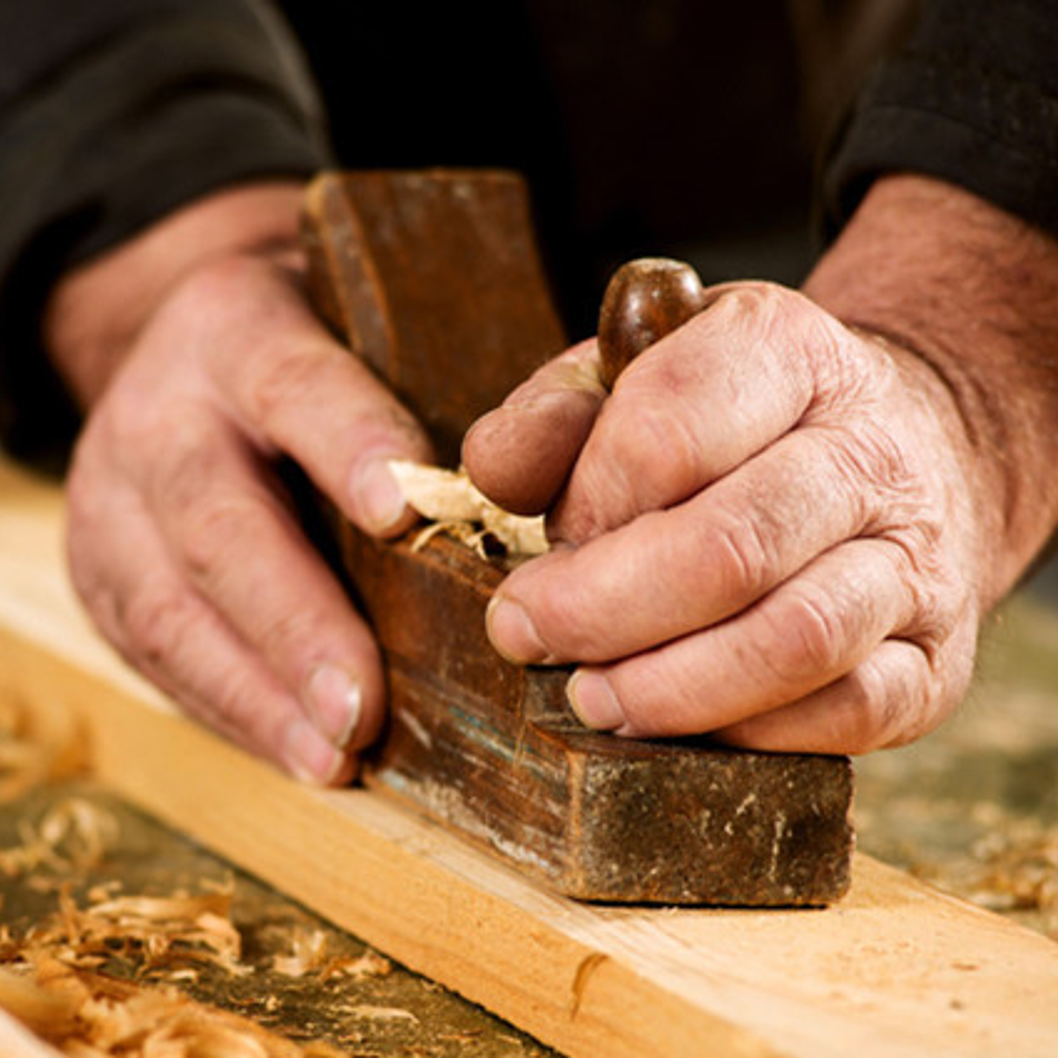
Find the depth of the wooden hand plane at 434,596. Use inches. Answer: 26.0 in from the camera.
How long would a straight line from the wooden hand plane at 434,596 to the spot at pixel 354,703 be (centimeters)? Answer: Roughly 3.8 cm.
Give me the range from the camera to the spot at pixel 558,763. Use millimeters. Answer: It's about 612 mm away.
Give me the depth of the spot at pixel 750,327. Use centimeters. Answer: It's roughly 60.8 cm from the lens.
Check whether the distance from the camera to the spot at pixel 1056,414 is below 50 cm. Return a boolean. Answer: false
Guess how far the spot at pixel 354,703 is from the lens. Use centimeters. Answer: That's 68.1 cm.
